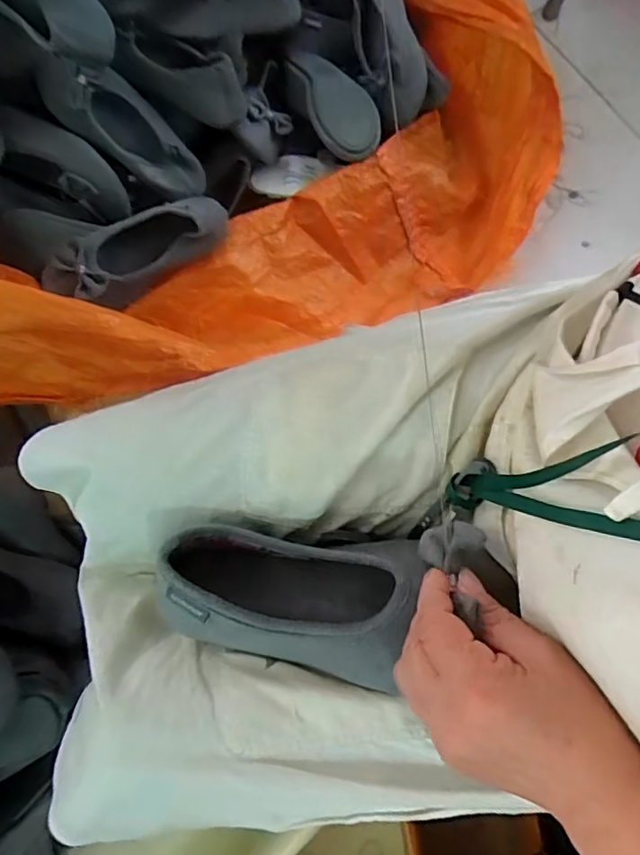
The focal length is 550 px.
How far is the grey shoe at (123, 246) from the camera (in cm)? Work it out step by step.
Edges: (60, 295), (216, 201)
Real size across the view ≈ 23.1 cm
Size in the image = √((216 − 60)² + (295 − 201)²) = 182 px
Depth = focal length × real size ÷ size in the image = 550 × 23.1 ÷ 182 = 69.8 cm
